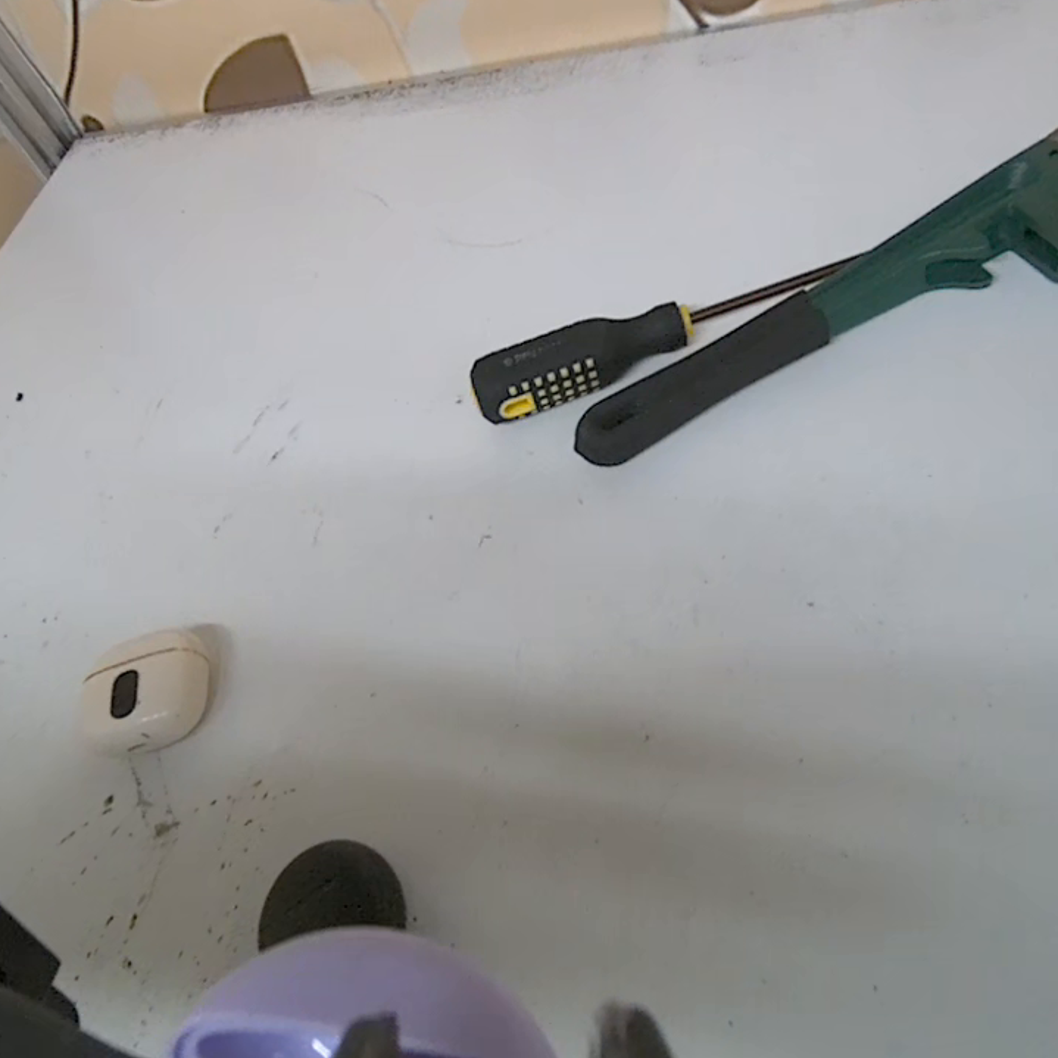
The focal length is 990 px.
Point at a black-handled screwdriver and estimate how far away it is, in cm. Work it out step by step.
Position in the image: (583, 356)
Edges: (473, 397), (855, 257)
Apparent size = sqrt((855 - 473)^2 + (397 - 257)^2) = 407 px
Real size: about 16.5 cm
Depth = focal length * real size / apparent size = 990 * 16.5 / 407 = 40.1 cm
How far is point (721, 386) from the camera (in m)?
0.39
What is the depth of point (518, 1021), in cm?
11.6
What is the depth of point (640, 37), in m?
0.59
